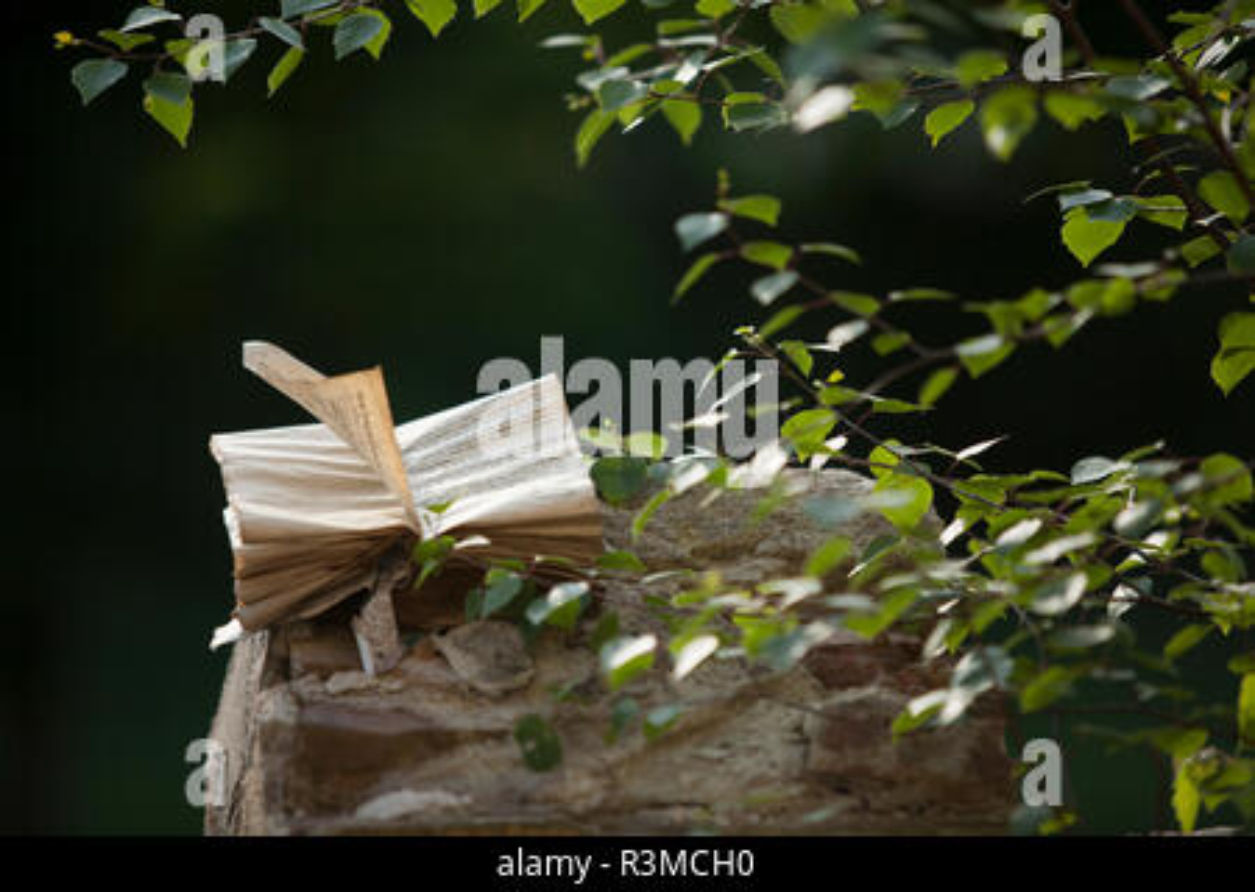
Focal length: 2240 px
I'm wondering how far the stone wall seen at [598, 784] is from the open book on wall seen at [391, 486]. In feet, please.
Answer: 0.8
